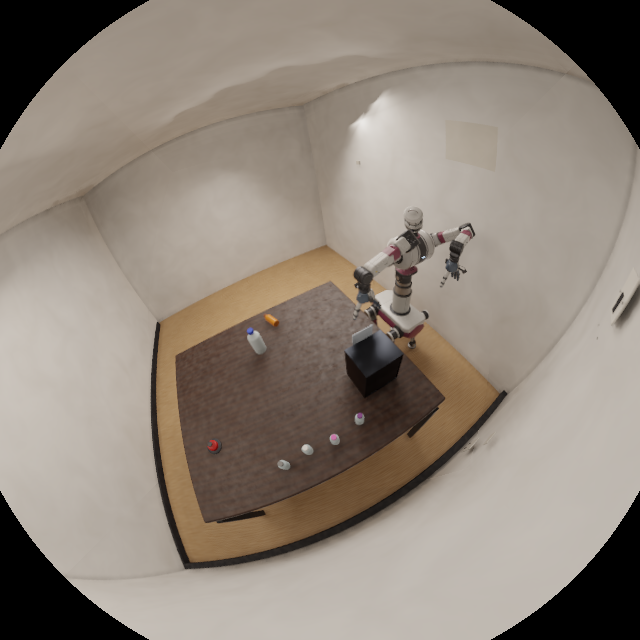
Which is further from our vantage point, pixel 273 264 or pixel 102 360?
pixel 273 264

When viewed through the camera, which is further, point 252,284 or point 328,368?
point 252,284

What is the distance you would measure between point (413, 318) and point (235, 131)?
331.6 centimetres

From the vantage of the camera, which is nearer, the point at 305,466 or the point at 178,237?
the point at 305,466

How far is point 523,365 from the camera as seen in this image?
1271 millimetres

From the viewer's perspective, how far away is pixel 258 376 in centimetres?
139.7

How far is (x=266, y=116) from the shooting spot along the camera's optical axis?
2.115 meters

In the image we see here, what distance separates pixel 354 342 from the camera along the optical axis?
3.731 ft

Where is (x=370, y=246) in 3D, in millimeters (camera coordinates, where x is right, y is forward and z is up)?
(681, 2781, 991)

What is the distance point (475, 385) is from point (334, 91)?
11.926ft

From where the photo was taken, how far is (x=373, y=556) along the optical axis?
42.9 cm

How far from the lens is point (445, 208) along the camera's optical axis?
4.781 ft

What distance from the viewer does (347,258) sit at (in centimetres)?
354.8

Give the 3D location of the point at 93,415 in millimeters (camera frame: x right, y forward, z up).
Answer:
(-1972, 1023, -831)

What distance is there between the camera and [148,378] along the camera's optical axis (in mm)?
2234

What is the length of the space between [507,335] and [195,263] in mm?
4123

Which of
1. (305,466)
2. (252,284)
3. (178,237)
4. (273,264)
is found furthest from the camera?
(273,264)

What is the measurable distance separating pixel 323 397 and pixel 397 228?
1.900 m

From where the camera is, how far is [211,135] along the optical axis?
77.77 inches

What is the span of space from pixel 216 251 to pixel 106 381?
8.217 ft

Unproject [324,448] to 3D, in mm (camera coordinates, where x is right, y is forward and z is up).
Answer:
(24, 1021, -681)

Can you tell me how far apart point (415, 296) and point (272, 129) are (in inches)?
122.59

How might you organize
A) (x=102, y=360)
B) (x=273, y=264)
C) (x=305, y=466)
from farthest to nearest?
(x=273, y=264), (x=102, y=360), (x=305, y=466)
